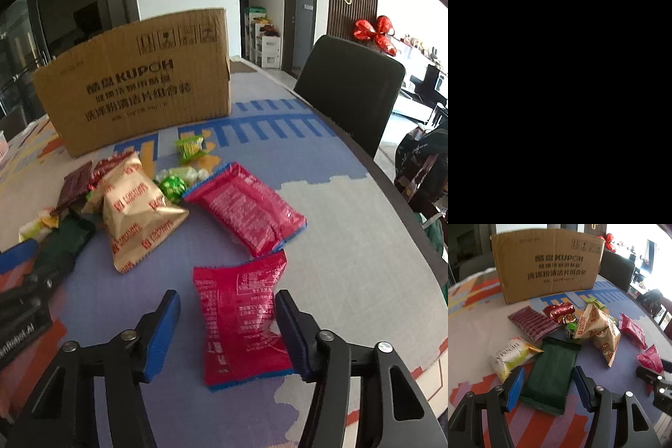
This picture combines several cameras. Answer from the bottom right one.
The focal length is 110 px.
Compute the depth of the bench at (464,336) in camera coordinates. I need it in m. Round it. Just the number.
=> 0.14
Compute the depth of the surface at (505,265) in camera coordinates. I need it in m. Round it. Just the number.
=> 0.13
Compute the depth of the surface at (517,375) in camera coordinates. I need it in m. Round it. Just the number.
=> 0.09
